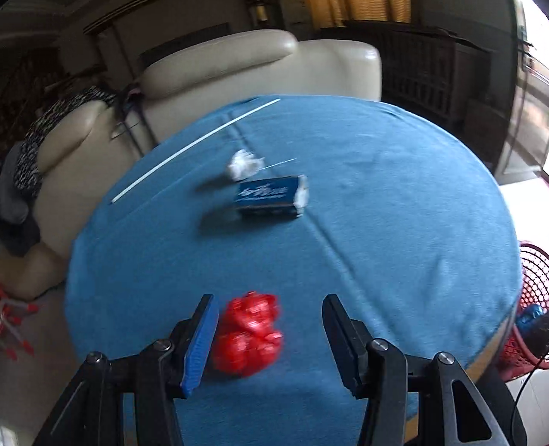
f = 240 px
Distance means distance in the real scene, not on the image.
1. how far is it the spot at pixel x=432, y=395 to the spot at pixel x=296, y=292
19.7 cm
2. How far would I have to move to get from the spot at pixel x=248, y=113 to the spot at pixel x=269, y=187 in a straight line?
43.9 cm
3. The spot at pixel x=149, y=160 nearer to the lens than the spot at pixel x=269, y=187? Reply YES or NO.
NO
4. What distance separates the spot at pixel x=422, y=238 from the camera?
25.6 cm
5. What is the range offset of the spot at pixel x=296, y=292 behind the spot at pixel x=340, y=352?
16.1 cm
